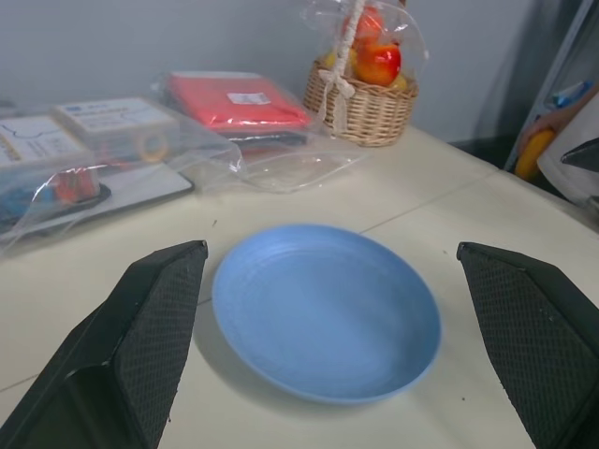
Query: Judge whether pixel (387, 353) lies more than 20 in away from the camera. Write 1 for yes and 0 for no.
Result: 0
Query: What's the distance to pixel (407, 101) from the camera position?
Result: That's 62.4 cm.
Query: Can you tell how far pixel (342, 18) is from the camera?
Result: The depth is 57.1 cm.
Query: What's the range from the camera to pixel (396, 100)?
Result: 60.7 cm.
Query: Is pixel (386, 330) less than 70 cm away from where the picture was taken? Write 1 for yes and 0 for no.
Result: 1
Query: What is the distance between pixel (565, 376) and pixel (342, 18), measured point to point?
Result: roughly 61.7 cm
